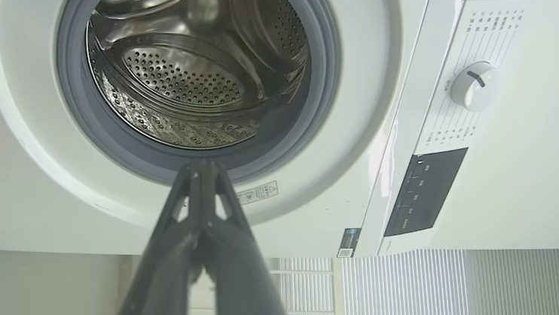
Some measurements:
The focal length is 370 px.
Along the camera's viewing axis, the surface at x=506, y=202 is 0.659 m out.
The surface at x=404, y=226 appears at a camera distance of 0.624 m.
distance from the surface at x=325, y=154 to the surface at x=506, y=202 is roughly 0.332 m
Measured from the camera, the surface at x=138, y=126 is 0.515 m away.
